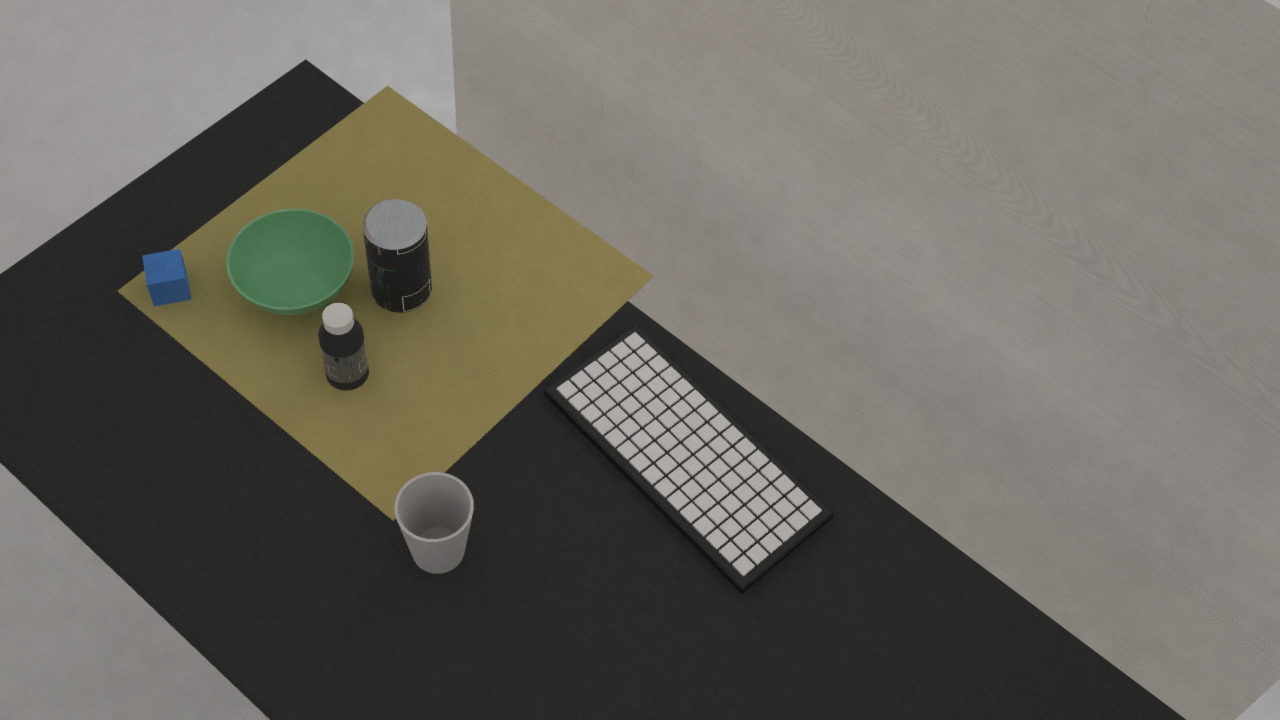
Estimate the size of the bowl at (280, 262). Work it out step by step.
Actual size ≈ 13.3 cm
Opposite edges: (226, 262), (352, 262)
Size in the image = 352 - 226 = 126 px
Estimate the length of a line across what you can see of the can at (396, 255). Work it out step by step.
Actual size ≈ 6.4 cm
Opposite edges: (367, 259), (428, 252)
Size in the image = sqrt((428 - 367)^2 + (259 - 252)^2) = 61 px
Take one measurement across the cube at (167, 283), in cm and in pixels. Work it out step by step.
Actual size ≈ 5.3 cm
Opposite edges: (162, 252), (171, 302)
Size in the image = sqrt((171 - 162)^2 + (302 - 252)^2) = 51 px
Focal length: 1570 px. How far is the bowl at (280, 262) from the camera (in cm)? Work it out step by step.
Depth = focal length * actual size / size in the image = 1570 * 13.3 / 126 = 165.7 cm
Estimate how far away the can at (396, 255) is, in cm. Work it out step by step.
Depth = focal length * actual size / size in the image = 1570 * 6.4 / 61 = 164.7 cm
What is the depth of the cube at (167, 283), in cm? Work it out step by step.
Depth = focal length * actual size / size in the image = 1570 * 5.3 / 51 = 163.2 cm
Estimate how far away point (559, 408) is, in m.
1.648
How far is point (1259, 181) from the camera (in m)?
1.370
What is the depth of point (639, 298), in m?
2.253
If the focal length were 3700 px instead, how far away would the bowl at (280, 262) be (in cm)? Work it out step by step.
Depth = focal length * actual size / size in the image = 3700 * 13.3 / 126 = 390.6 cm
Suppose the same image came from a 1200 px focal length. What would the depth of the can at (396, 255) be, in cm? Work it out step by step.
Depth = focal length * actual size / size in the image = 1200 * 6.4 / 61 = 125.9 cm
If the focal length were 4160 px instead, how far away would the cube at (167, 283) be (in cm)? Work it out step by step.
Depth = focal length * actual size / size in the image = 4160 * 5.3 / 51 = 432.3 cm
